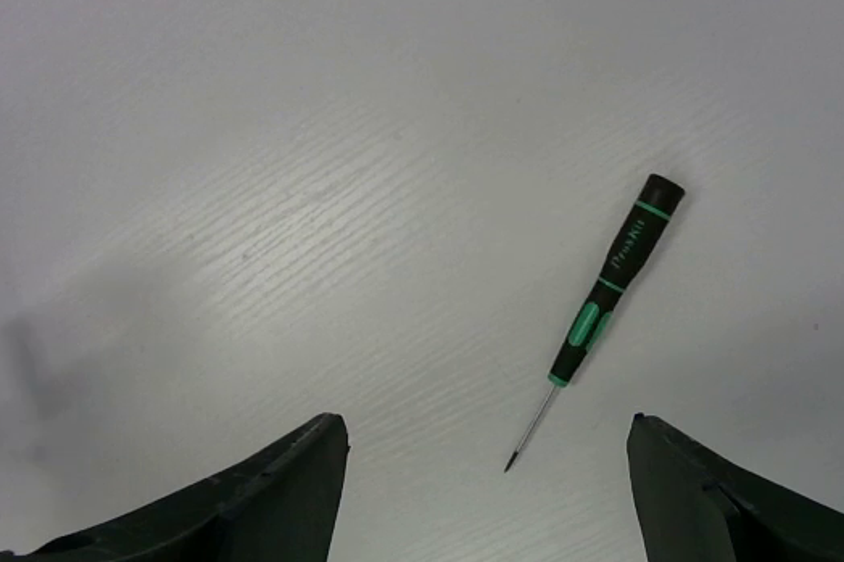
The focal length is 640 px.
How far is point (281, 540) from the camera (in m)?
0.106
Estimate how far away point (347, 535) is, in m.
0.312
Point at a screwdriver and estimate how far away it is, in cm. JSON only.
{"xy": [659, 198], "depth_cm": 25.6}
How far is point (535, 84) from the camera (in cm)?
26.9
